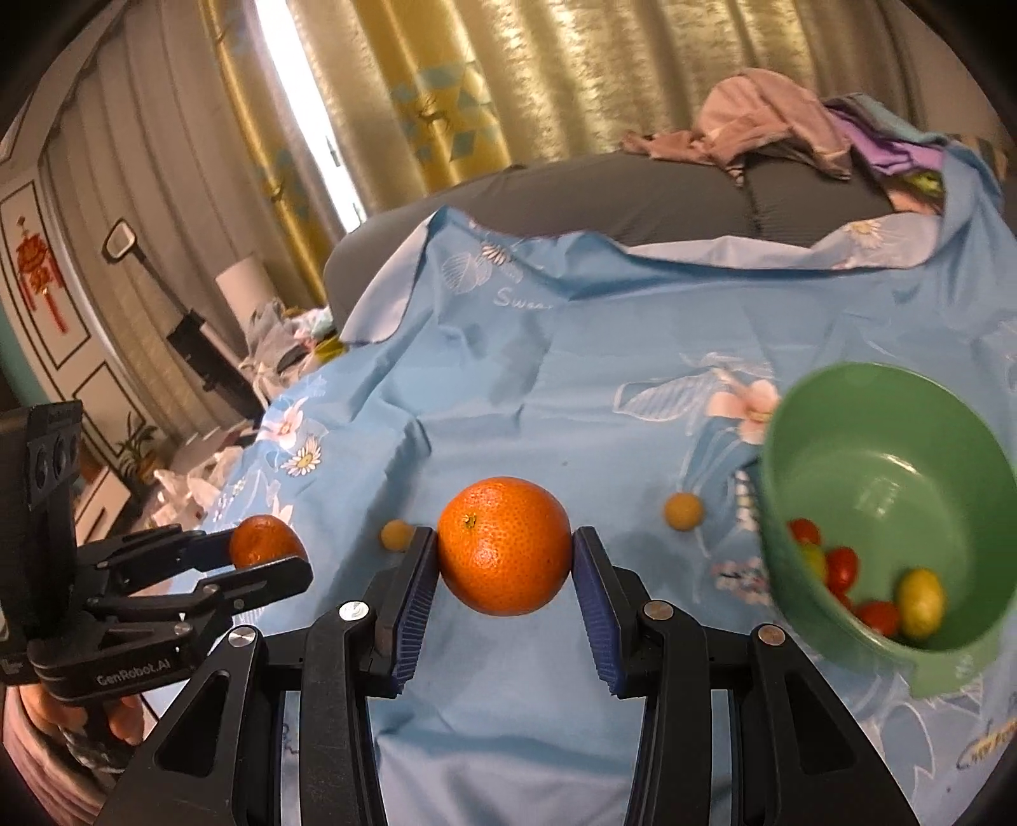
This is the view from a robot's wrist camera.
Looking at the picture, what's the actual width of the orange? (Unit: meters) 0.040
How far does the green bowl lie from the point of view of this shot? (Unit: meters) 0.199
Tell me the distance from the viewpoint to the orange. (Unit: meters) 0.105
